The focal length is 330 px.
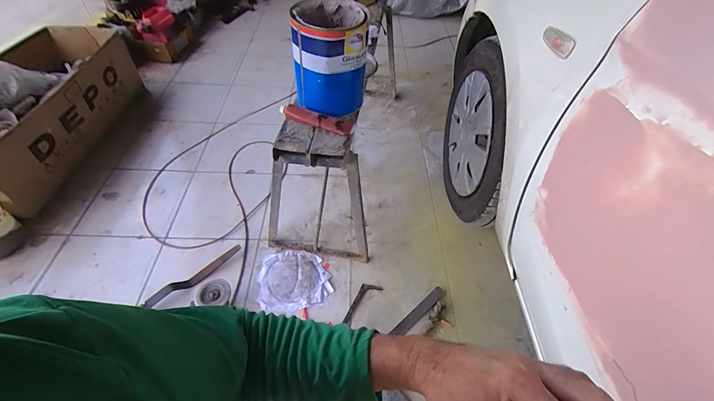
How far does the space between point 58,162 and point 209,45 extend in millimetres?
1395

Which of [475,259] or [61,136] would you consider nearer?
[475,259]

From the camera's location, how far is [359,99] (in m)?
0.834

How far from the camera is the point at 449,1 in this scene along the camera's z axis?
2.304 m

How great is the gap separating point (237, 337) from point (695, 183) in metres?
0.484

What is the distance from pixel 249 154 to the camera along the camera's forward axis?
141.9cm

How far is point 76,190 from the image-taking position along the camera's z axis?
1237 mm

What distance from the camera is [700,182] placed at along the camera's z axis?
0.327m

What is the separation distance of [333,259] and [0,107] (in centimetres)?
141.3

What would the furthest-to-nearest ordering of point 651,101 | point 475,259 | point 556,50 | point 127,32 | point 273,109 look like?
point 127,32, point 273,109, point 475,259, point 556,50, point 651,101

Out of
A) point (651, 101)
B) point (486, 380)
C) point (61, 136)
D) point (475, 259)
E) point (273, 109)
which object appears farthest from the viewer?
point (273, 109)

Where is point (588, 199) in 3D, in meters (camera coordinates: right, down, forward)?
(0.334, -0.002, 0.481)

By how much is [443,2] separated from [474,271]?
79.01 inches

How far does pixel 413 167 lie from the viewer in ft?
4.661

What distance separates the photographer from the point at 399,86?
1.817 metres

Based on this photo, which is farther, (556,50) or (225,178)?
(225,178)

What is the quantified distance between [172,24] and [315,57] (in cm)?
228.8

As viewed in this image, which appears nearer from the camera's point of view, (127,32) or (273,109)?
(273,109)

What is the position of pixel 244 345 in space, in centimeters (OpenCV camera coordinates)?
(-11.4, 14.7, 33.7)

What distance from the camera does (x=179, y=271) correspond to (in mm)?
1072

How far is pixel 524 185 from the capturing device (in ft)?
2.181

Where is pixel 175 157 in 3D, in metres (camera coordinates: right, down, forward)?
(-0.774, -0.183, 1.422)

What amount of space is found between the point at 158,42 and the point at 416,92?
5.390ft
